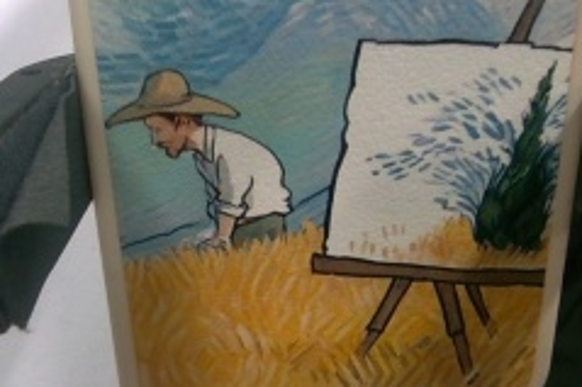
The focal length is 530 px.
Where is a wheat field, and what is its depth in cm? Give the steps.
Position in the image: (249, 327)
Opposite edges: (132, 317), (536, 317)
Size in pixels = 536 - 132 = 404 px
True size: about 6.7 cm
Depth = focal length * true size / size in pixels = 530 * 6.7 / 404 = 8.8 cm
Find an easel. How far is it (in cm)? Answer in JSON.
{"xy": [446, 278], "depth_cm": 8.6}
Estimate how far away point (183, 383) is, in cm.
8.8
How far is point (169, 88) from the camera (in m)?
0.079
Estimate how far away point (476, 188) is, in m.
0.083
